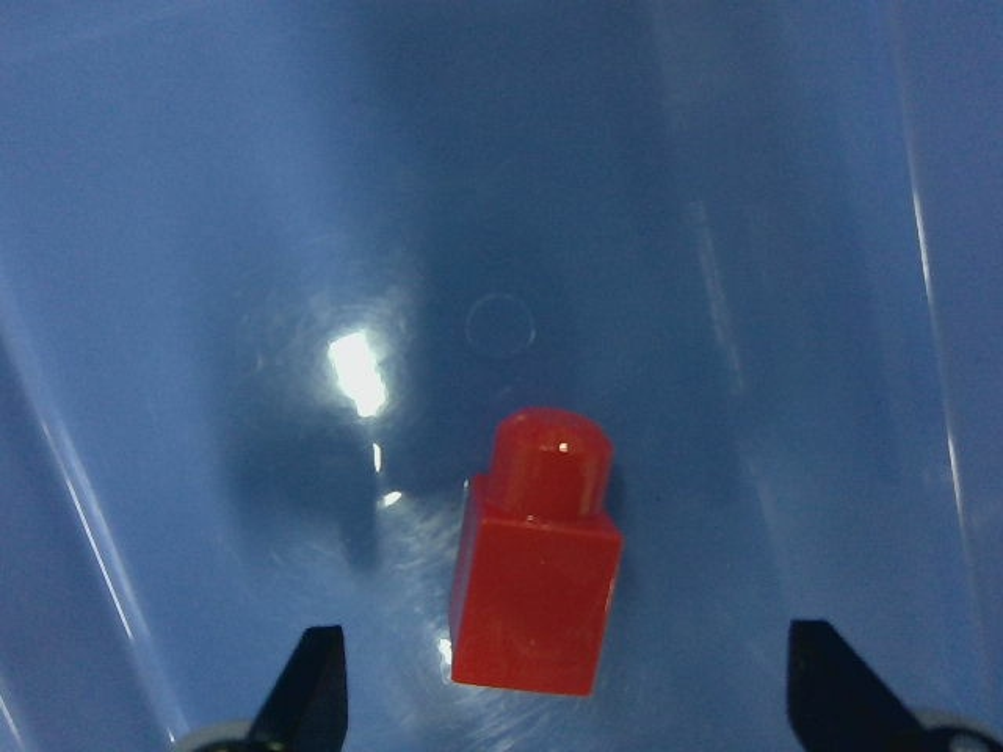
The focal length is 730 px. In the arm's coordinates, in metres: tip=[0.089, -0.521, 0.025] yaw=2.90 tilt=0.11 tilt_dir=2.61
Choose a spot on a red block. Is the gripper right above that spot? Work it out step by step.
Red block: pixel (541, 547)
Spot straight below the gripper: (562, 639)
Offset right in the image ≈ -0.006 m
Offset up in the image ≈ 0.024 m
Image right, in the arm's axes = (cos(yaw), sin(yaw)) = (cos(2.90), sin(2.90)) = (-0.971, 0.239)
Image up, in the arm's axes = (-sin(yaw), cos(yaw)) = (-0.239, -0.971)
Move = offset right * image right + offset up * image up = -0.006 * (-0.971, 0.239) + 0.024 * (-0.239, -0.971) = (0.000, -0.025) m
New position = tip + move = (0.089, -0.521) + (0.000, -0.025) = (0.089, -0.546) m
Distance to move = sqrt(0.000^2 + (-0.025)^2) = 0.025 m
Lined up (within 0.02 m)? 0.025 >= 0.02, so no
